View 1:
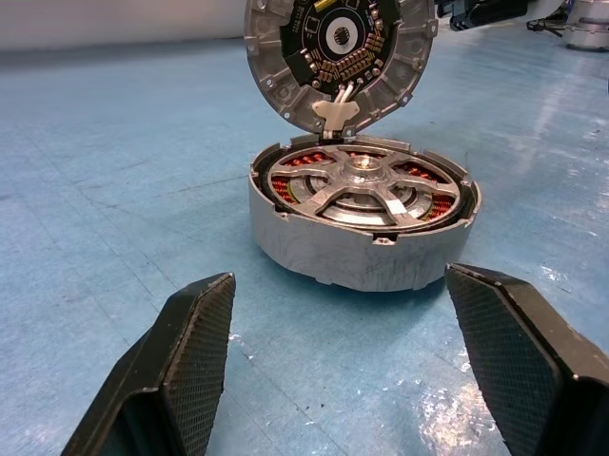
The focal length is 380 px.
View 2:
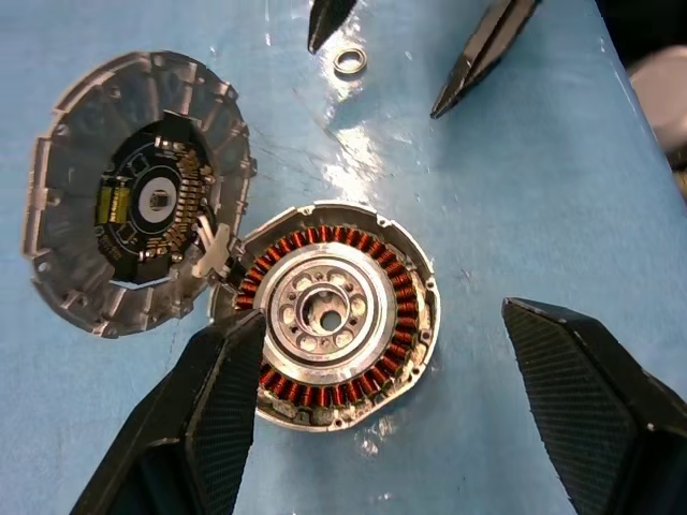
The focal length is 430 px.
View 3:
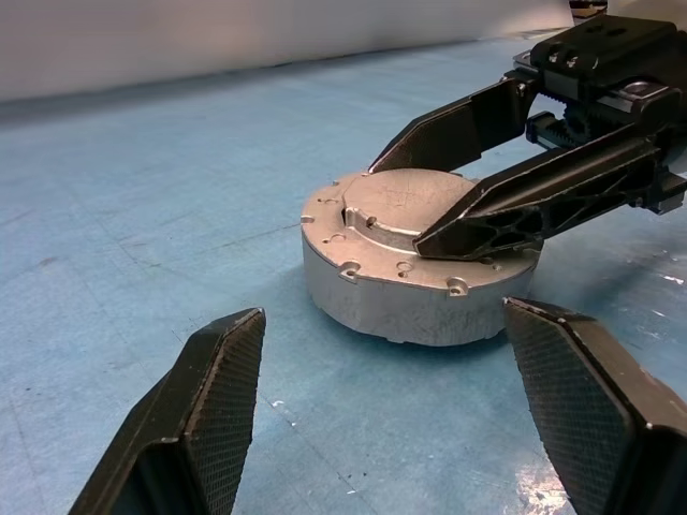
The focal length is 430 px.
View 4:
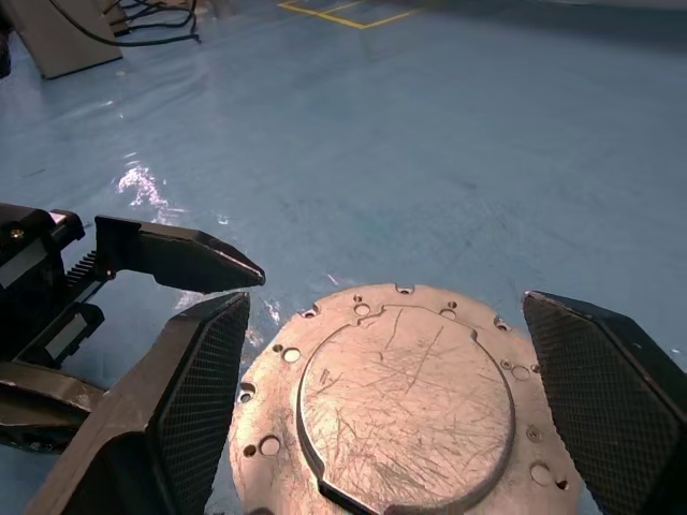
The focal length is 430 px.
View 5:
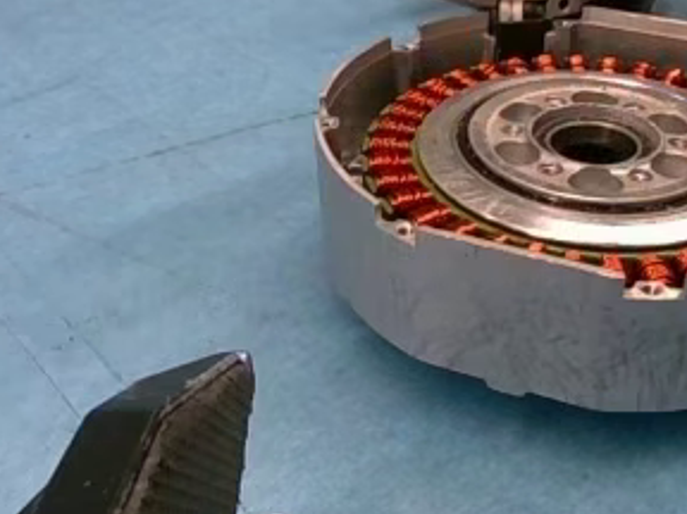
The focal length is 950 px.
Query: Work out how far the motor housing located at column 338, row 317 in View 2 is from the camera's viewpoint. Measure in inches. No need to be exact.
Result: 7 inches.
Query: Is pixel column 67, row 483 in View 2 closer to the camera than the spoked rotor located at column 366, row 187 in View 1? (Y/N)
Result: N.
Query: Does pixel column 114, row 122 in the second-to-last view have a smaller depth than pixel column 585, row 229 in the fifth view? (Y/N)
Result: N.
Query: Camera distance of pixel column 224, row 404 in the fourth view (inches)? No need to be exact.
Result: 3 inches.
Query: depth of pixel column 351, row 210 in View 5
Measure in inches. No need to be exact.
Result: 5 inches.
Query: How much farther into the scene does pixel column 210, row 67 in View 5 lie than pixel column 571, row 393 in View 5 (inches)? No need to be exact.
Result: 4 inches.
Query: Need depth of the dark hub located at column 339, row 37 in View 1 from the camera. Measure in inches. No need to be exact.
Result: 6 inches.
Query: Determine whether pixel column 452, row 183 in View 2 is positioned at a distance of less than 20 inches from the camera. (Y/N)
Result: Y.
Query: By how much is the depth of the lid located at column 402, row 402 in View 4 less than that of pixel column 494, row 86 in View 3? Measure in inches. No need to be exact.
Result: 3 inches.
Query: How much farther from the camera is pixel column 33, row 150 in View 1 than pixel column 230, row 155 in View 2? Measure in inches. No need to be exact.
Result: 3 inches.
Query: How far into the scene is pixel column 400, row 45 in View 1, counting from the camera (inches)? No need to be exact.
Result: 7 inches.
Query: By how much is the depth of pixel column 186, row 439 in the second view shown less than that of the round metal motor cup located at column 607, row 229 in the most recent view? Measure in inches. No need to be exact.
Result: 3 inches.
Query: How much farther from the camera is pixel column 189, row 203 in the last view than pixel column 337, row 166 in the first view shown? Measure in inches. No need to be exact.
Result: 1 inch.
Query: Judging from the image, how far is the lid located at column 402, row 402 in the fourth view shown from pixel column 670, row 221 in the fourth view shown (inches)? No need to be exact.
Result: 8 inches.
